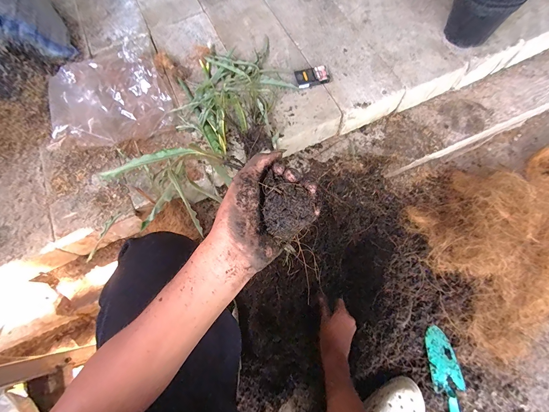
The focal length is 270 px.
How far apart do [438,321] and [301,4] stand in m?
1.063

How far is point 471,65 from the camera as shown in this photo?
0.805m

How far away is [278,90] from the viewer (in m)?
0.785

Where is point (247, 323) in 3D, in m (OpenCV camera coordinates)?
(-0.069, 0.297, 0.689)

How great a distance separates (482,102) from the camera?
0.852 m

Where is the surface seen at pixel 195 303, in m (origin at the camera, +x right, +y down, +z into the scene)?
(-0.072, 0.089, 0.250)

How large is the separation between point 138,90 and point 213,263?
0.770 m

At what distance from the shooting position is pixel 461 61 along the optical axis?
0.793 m

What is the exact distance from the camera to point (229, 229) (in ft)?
0.806

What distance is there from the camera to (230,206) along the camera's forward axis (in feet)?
0.824

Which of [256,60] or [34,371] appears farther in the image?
[256,60]

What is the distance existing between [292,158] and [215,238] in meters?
0.610

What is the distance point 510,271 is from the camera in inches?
26.69

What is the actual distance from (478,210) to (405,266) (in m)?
0.251

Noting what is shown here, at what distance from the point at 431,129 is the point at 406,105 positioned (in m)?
0.106

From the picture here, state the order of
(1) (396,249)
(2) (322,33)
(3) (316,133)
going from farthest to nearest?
(2) (322,33) > (3) (316,133) > (1) (396,249)

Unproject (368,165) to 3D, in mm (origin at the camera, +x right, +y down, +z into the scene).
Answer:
(273, -118, 790)

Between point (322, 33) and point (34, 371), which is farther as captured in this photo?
point (322, 33)

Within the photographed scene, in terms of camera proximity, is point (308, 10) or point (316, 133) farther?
point (308, 10)

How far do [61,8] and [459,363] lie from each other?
1.616 m

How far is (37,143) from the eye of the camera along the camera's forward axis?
29.64 inches

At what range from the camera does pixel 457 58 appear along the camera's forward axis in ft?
2.621

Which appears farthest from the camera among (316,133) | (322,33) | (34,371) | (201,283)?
(322,33)
